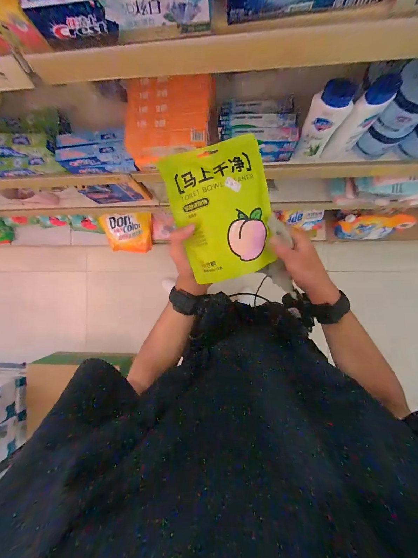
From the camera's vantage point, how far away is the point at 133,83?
0.48 m

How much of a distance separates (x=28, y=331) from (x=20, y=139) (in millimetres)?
1664

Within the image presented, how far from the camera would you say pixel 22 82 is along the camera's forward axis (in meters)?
0.34

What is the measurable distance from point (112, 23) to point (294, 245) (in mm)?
360

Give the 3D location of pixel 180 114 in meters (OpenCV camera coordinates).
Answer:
(-0.065, -0.380, 0.517)

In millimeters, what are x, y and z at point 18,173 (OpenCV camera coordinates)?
(-550, -303, 645)

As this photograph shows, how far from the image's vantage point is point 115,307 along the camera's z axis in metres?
1.86

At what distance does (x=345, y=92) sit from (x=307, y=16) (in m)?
0.20

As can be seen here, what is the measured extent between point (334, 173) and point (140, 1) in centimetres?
73.8

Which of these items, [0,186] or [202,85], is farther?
[0,186]

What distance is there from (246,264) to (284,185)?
0.76 m

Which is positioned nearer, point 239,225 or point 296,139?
point 239,225

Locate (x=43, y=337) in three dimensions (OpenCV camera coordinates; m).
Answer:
(-1.312, 0.463, 1.775)

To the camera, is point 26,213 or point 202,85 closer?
point 202,85

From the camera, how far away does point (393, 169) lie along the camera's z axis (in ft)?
2.08

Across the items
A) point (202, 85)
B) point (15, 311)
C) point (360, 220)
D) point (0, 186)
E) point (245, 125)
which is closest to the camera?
point (202, 85)

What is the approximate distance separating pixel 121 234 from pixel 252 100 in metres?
0.91

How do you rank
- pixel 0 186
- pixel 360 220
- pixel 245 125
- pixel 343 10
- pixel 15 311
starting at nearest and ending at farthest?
pixel 343 10 → pixel 245 125 → pixel 0 186 → pixel 360 220 → pixel 15 311

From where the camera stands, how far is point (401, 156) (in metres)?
0.58

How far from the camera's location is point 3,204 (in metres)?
0.93

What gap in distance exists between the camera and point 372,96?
0.43 m

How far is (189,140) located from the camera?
1.778 ft

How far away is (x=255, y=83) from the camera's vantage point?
19.49 inches
